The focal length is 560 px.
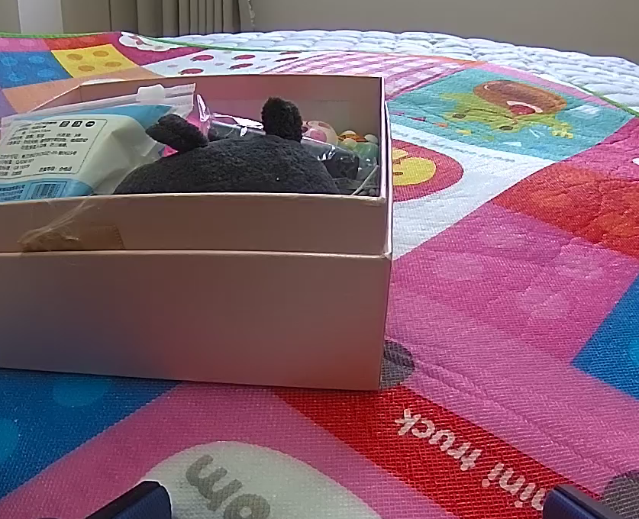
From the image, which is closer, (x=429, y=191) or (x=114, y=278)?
(x=114, y=278)

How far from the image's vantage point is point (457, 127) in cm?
44.8

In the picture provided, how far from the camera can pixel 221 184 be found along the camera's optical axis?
0.581 ft

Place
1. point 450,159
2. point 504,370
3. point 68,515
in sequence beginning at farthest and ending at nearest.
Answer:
point 450,159 > point 504,370 > point 68,515

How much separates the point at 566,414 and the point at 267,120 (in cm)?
15.4

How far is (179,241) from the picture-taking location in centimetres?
16.4

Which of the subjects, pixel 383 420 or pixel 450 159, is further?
pixel 450 159

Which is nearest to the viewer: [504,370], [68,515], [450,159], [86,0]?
[68,515]

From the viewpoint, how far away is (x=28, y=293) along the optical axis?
17.5 centimetres

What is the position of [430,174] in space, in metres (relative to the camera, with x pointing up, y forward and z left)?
(0.055, 0.356, -0.070)

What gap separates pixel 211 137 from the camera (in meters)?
0.198

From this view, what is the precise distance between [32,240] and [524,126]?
0.401 m

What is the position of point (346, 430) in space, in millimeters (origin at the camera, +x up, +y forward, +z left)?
(-51, 167, -8)

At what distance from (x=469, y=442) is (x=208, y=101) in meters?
0.256

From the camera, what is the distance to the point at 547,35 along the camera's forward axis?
6.213ft

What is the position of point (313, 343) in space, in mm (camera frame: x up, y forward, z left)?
(-26, 175, 2)

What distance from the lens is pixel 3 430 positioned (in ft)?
0.547

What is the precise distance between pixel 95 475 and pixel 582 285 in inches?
8.28

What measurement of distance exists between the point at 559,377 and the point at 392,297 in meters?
0.077

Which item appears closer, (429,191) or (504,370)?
(504,370)

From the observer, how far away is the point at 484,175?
1.164 ft

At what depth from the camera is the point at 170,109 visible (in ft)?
0.762

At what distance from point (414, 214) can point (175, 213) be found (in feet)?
0.563
